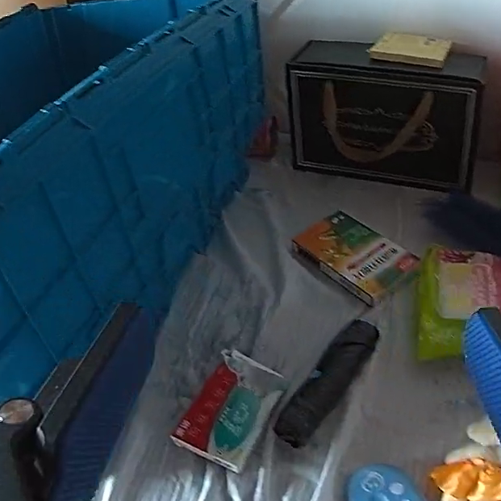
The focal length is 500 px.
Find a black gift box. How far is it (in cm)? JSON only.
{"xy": [387, 114], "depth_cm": 66.8}
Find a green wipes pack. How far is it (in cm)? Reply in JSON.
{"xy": [448, 300], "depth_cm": 49.0}
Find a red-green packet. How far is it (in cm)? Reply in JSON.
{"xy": [226, 409], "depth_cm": 41.7}
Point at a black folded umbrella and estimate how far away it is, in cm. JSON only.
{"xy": [327, 380], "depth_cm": 43.4}
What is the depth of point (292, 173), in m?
0.77
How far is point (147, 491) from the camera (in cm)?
36.4
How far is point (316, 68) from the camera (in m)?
0.68
